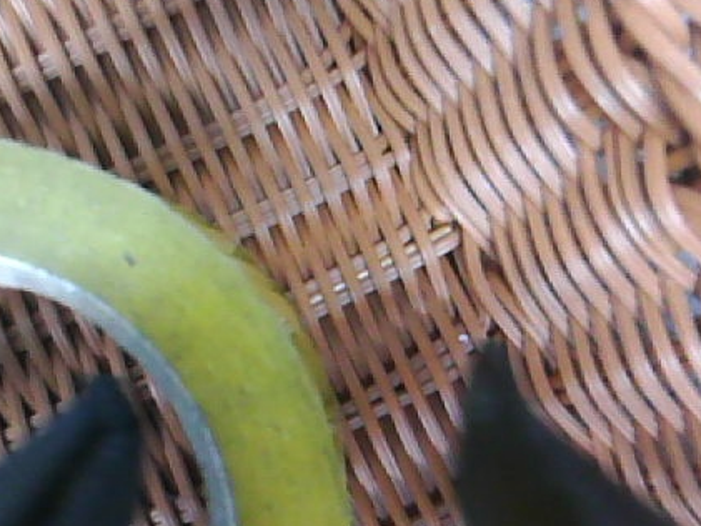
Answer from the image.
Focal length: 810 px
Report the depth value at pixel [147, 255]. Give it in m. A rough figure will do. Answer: Around 0.11 m.
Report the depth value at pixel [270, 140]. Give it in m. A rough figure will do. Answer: Around 0.16 m.
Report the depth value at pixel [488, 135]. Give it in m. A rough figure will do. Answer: Around 0.14 m.
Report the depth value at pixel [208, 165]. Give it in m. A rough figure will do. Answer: Around 0.16 m.
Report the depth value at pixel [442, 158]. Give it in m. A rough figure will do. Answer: Around 0.15 m.
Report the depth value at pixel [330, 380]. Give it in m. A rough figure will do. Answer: Around 0.16 m.
